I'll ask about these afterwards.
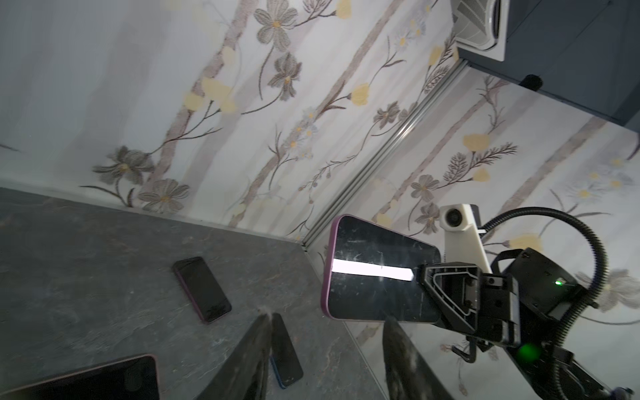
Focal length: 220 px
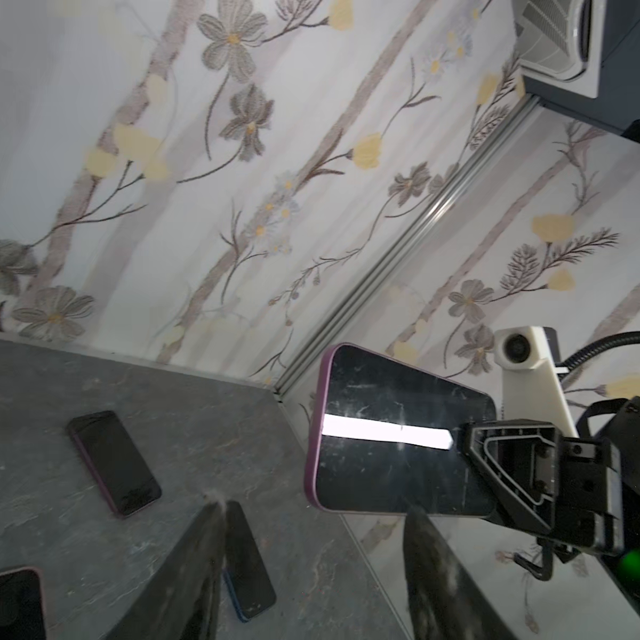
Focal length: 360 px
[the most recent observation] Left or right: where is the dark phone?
left
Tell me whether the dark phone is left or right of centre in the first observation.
left
